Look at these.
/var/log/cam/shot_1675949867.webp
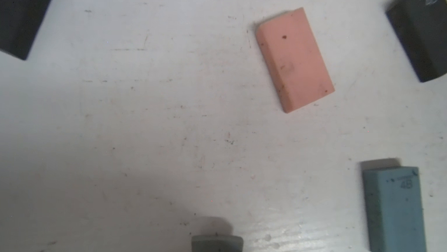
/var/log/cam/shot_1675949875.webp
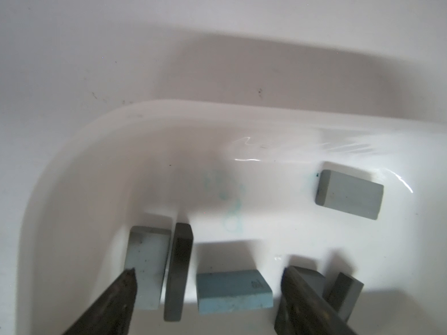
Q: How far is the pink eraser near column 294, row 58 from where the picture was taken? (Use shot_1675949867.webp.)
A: 98 millimeters
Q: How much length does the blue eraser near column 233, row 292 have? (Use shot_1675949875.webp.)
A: 45 millimeters
